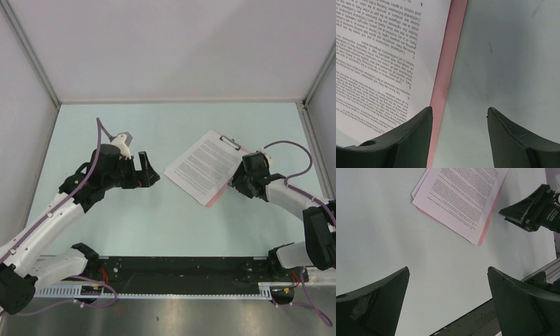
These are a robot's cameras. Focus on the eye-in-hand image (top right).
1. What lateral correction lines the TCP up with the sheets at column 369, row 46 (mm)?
103 millimeters left, approximately.
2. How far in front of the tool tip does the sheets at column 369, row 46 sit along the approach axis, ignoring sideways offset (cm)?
I'd say 8.8 centimeters.
